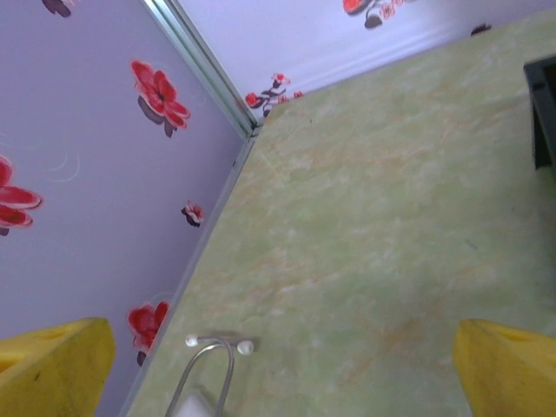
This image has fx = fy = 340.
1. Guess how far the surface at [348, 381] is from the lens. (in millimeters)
It's roughly 247mm from the lens.
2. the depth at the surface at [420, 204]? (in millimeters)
About 319mm from the camera.
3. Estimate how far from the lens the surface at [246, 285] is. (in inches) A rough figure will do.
Somewhere near 14in.
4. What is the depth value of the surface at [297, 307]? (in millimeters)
Somewhere near 313mm.
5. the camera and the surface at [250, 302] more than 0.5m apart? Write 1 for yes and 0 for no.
0
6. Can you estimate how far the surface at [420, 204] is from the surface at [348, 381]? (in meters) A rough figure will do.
Roughly 0.17m.
